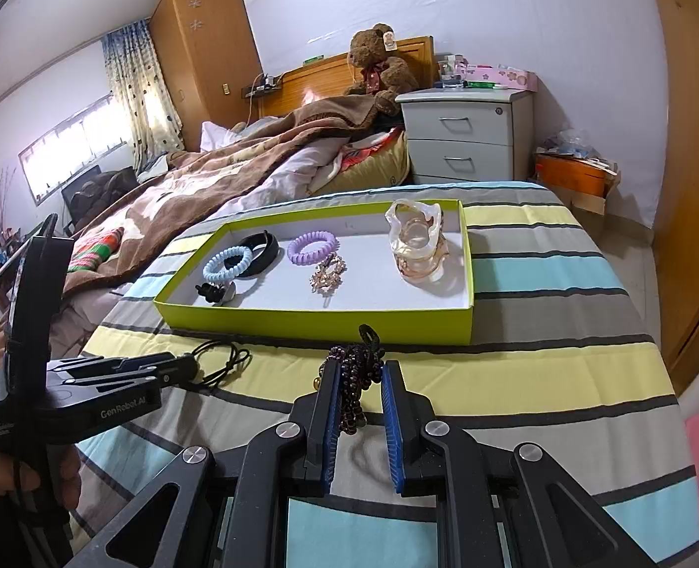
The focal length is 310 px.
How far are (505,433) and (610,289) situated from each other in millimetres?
156

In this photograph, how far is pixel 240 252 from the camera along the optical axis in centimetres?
30.3

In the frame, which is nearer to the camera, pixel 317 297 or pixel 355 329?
pixel 355 329

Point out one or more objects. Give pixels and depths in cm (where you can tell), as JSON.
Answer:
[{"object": "black elastic cord", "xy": [227, 358]}, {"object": "lime-green tray", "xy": [321, 326], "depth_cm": 20.1}, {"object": "dark beaded bracelet", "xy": [353, 380]}]

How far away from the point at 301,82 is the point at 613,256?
194.6cm

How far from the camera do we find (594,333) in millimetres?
158

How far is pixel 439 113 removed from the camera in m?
0.859

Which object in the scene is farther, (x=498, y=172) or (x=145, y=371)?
(x=498, y=172)

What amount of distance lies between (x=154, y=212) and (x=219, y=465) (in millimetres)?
1060

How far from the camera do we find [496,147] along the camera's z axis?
2.663ft

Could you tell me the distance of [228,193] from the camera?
0.823 metres

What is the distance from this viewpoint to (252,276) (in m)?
0.301

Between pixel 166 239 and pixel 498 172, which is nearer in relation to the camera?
pixel 166 239

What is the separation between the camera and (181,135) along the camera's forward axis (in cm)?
223.5

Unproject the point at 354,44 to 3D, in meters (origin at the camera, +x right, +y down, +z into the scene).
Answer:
(0.014, -1.015, 1.004)

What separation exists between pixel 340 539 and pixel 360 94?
139.5 cm

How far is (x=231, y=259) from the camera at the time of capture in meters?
0.313

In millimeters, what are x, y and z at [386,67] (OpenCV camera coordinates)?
(142, -877, 1004)
